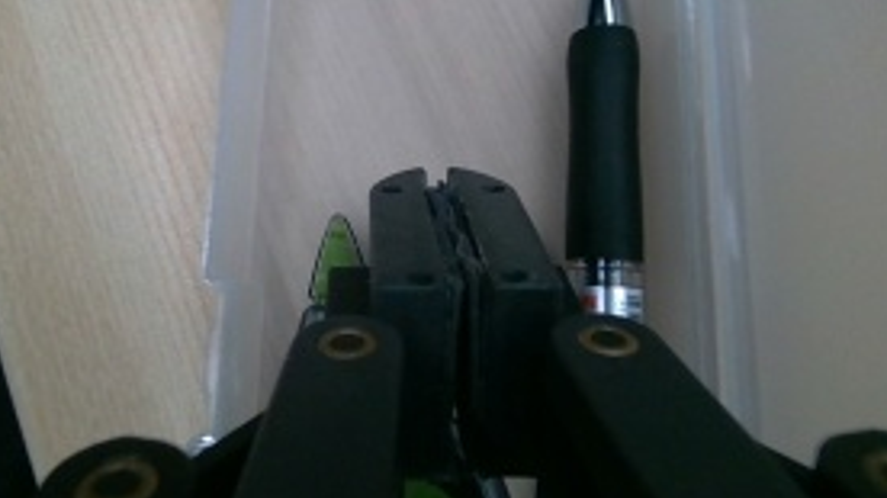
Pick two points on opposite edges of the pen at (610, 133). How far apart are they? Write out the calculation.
True span ≈ 1.1 cm
Endpoints: (570, 133), (637, 133)
Span in pixels = 637 - 570 = 67 px
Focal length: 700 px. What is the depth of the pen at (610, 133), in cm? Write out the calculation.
Distance from the camera = focal length · true span / span in pixels = 700 · 1.1 / 67 = 11.5 cm
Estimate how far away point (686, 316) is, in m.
0.114
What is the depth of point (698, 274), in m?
0.116
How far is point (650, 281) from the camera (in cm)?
11.6
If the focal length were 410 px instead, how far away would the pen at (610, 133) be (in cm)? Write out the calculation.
Distance from the camera = focal length · true span / span in pixels = 410 · 1.1 / 67 = 6.7 cm
